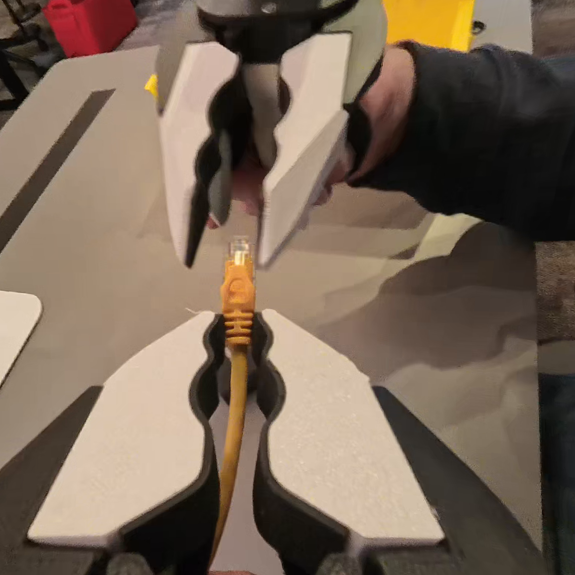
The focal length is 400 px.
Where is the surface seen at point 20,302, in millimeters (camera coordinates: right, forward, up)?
(-297, 417, -19)

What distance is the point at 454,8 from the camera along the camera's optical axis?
51.1 cm

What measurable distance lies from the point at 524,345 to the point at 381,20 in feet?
0.79

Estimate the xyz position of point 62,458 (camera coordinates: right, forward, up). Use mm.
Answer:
(-42, 67, -32)

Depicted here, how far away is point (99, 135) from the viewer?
0.60 m

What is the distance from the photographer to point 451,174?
292mm

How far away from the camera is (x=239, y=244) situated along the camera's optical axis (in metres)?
0.14

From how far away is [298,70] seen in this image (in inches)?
6.78

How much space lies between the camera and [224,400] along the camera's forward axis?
0.31m

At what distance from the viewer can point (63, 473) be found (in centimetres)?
6.4

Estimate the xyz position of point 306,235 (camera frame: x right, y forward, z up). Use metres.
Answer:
(0.015, 0.415, 0.046)

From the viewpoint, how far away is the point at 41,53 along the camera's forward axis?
273.3cm

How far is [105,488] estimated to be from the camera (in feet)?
0.20

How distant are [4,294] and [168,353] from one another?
44.2cm
